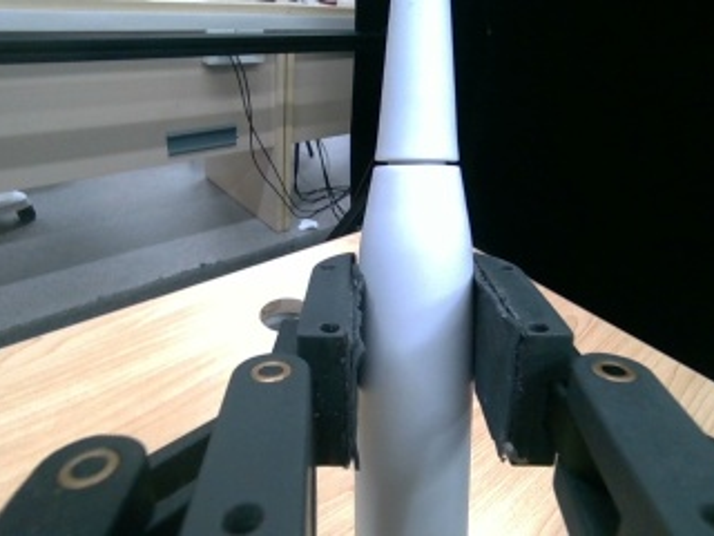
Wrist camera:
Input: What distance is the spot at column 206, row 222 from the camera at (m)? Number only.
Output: 1.785
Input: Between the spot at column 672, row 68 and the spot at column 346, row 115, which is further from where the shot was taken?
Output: spot at column 346, row 115
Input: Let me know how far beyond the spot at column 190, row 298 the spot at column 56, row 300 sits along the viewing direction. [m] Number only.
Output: 0.909
